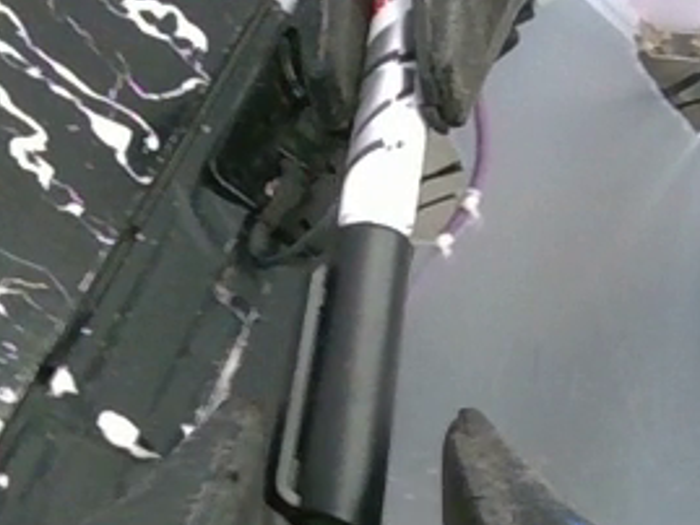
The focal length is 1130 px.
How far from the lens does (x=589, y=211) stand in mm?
696

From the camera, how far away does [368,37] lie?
16.2 centimetres

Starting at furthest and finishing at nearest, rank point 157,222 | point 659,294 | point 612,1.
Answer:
point 612,1
point 659,294
point 157,222

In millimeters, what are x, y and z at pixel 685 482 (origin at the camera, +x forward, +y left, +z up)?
(648, -196, -128)

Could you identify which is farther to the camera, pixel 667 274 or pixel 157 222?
pixel 667 274

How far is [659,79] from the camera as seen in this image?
0.829 metres

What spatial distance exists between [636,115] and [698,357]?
178 mm

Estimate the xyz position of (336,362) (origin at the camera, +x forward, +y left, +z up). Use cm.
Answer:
(13.8, 0.1, -1.2)

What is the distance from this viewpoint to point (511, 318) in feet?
2.009

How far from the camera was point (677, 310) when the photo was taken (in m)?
0.712

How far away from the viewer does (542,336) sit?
62.2 centimetres

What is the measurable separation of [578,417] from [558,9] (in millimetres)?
302

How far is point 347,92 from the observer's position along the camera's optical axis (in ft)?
0.524

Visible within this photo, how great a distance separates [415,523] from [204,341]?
12.9cm

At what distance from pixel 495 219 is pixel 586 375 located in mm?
102

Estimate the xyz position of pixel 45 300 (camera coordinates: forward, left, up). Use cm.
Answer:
(44.7, 12.0, -1.5)

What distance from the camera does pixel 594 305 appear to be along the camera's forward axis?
66.0 cm

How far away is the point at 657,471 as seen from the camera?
0.635 meters

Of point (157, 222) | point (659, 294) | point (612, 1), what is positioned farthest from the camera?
point (612, 1)

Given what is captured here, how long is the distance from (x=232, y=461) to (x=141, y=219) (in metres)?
0.387

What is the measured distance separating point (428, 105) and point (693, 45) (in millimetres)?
736
